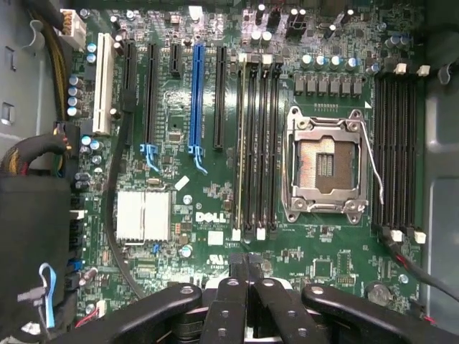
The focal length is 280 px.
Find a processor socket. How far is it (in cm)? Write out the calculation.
Position in the image: (325, 150)
Endpoints: (324, 212), (326, 118)
Apparent size = √((326 − 324)² + (212 − 118)²) = 94 px
Real size ≈ 8.3 cm
Depth = focal length × real size / apparent size = 280 × 8.3 / 94 = 24.7 cm
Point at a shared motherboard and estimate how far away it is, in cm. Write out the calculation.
Position in the image: (270, 145)
Endpoints: (80, 158), (422, 156)
Apparent size = √((422 − 80)² + (158 − 156)²) = 342 px
Real size ≈ 31.0 cm
Depth = focal length × real size / apparent size = 280 × 31.0 / 342 = 25.4 cm
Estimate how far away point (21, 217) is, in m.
0.174
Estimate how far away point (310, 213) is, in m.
0.253
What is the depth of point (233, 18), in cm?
25.7
